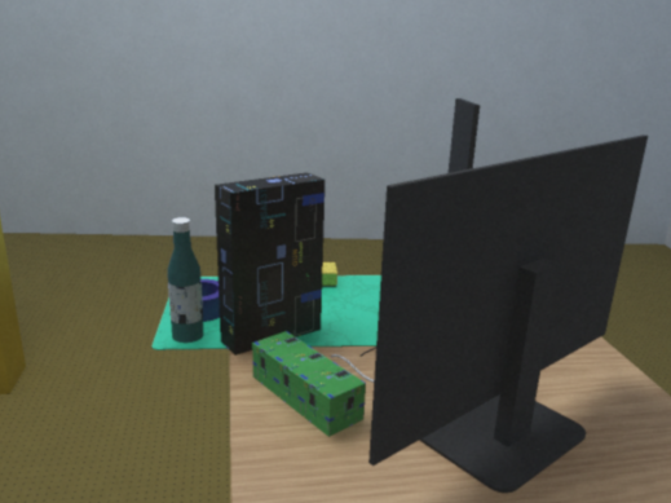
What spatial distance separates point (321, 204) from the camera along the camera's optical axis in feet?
3.67

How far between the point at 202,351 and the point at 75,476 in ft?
2.90

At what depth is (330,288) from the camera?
1400 mm

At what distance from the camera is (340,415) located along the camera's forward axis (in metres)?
0.91

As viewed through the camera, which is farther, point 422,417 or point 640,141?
point 640,141

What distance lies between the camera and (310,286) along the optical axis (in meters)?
1.16

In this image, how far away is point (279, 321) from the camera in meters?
1.14

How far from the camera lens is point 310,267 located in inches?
45.20

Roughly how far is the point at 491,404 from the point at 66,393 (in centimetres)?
201.9

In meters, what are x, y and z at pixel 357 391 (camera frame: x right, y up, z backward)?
(0.033, -0.208, -0.916)

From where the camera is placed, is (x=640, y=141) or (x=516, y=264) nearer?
(x=516, y=264)

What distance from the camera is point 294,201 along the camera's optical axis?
108.0cm

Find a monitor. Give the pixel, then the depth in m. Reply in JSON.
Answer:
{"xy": [495, 304], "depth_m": 0.798}

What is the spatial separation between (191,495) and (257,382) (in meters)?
1.13

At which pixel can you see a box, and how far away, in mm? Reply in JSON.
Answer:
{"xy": [309, 383], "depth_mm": 916}

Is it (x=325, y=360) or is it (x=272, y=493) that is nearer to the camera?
(x=272, y=493)

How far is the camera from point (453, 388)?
791 millimetres

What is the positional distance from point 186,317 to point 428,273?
589 millimetres

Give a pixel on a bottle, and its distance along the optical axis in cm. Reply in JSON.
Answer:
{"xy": [185, 287], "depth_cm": 110.6}

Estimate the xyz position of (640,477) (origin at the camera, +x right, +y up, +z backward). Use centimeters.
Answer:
(41.8, -31.0, -84.9)
